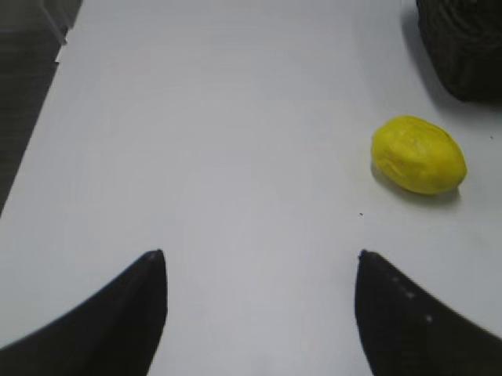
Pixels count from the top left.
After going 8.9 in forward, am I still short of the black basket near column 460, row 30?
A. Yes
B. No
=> A.
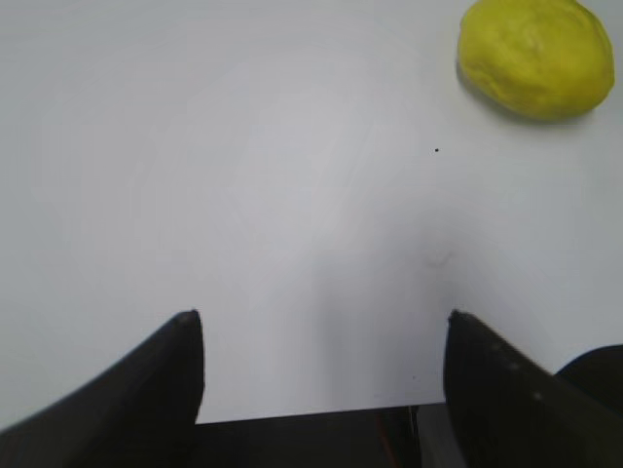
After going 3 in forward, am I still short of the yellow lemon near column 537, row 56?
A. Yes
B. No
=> A.
